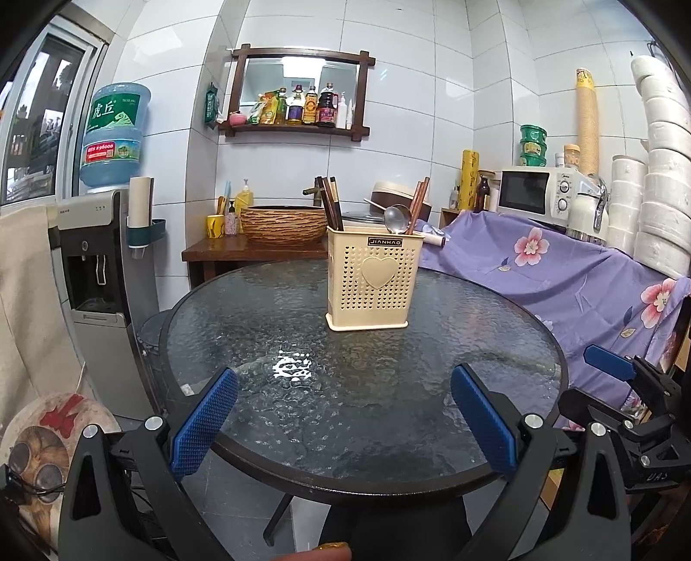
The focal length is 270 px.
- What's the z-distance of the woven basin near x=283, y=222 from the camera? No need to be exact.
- 94 centimeters
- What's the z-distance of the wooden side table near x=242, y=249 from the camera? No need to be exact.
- 93 centimeters
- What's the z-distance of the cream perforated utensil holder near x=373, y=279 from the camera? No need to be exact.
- 40 centimeters
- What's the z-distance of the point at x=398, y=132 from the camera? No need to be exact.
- 131 centimeters
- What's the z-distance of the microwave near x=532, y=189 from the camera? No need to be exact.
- 90 centimeters
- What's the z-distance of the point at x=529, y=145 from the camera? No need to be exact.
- 92 centimeters
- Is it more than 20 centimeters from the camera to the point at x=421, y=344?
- yes
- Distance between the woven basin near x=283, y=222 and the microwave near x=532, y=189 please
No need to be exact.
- 106 centimeters
